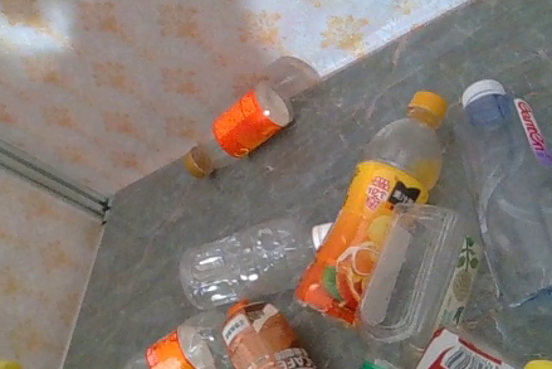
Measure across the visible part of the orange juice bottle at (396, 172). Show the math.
Physical size: about 20.1 cm
Edge pixels: (328, 314), (435, 94)
Size in pixels = sqrt((435 - 328)^2 + (314 - 94)^2) = 245 px
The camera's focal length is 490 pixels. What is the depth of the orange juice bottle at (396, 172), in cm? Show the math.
Distance = focal length * physical size / size in pixels = 490 * 20.1 / 245 = 40.2 cm
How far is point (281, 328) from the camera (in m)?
0.404
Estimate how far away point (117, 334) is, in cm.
64.3
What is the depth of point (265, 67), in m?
0.605
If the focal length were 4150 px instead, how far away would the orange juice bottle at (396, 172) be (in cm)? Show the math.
Distance = focal length * physical size / size in pixels = 4150 * 20.1 / 245 = 340.5 cm
